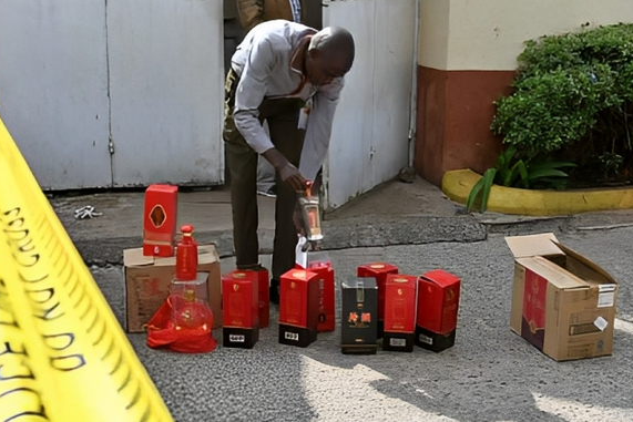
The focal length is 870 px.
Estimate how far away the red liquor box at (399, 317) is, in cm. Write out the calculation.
Edge pixels: (401, 274), (398, 351)
Real span ≈ 34.5 cm
Apparent span = √((401 − 398)² + (351 − 274)²) = 77 px
Depth = focal length × real span / apparent span = 870 × 34.5 / 77 = 389.8 cm
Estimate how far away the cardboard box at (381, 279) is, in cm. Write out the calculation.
Edge pixels: (395, 266), (377, 338)
Real span ≈ 35.2 cm
Apparent span = √((395 − 377)² + (338 − 266)²) = 74 px
Depth = focal length × real span / apparent span = 870 × 35.2 / 74 = 413.8 cm
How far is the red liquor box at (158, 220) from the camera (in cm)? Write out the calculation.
Edge pixels: (161, 183), (158, 256)
Real span ≈ 35.5 cm
Apparent span = √((161 − 158)² + (256 − 183)²) = 73 px
Depth = focal length × real span / apparent span = 870 × 35.5 / 73 = 423.1 cm
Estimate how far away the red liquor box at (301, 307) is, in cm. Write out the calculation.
Edge pixels: (300, 268), (297, 346)
Real span ≈ 35.7 cm
Apparent span = √((300 − 297)² + (346 − 268)²) = 78 px
Depth = focal length × real span / apparent span = 870 × 35.7 / 78 = 398.2 cm
